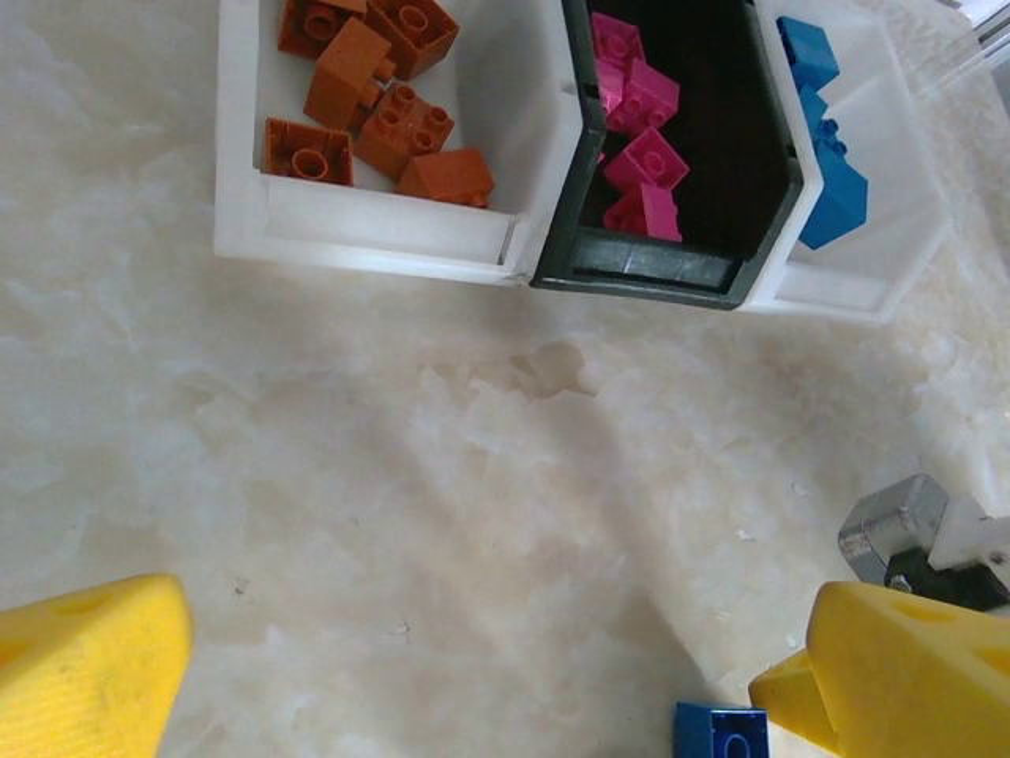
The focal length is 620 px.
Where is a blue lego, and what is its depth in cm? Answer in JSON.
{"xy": [718, 735], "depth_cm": 24.7}
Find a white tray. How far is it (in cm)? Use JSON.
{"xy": [884, 237], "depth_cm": 35.8}
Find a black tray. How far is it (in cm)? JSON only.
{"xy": [710, 207], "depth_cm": 31.9}
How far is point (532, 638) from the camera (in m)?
0.243
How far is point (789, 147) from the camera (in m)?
0.283
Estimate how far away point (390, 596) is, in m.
0.224
